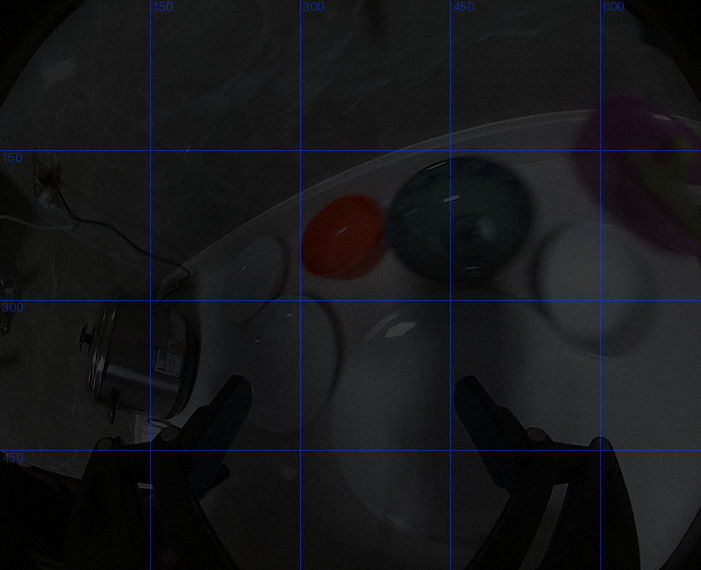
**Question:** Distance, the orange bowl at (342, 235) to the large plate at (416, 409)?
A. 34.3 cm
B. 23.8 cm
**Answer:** B. 23.8 cm

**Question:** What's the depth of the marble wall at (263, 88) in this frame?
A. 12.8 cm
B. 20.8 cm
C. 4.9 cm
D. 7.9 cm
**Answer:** B. 20.8 cm

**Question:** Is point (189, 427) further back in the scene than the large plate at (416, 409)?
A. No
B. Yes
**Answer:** A. No

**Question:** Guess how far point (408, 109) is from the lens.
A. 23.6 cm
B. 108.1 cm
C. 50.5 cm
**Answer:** A. 23.6 cm

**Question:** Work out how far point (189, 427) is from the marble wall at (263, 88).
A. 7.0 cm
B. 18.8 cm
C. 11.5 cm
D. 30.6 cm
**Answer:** D. 30.6 cm

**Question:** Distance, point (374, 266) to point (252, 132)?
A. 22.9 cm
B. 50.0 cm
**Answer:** A. 22.9 cm

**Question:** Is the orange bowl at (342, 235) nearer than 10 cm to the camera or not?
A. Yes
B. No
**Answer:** B. No

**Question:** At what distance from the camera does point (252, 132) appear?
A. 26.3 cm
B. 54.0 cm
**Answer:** A. 26.3 cm

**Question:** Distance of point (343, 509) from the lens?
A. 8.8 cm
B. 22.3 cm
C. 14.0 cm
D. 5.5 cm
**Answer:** B. 22.3 cm

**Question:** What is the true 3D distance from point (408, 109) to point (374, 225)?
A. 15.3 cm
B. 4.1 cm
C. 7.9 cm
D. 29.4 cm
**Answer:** A. 15.3 cm

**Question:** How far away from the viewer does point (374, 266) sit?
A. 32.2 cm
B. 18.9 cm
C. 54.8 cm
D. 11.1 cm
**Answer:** A. 32.2 cm

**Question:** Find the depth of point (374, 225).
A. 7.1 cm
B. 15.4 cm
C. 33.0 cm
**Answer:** C. 33.0 cm

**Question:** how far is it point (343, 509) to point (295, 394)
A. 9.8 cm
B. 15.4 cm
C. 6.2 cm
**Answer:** B. 15.4 cm

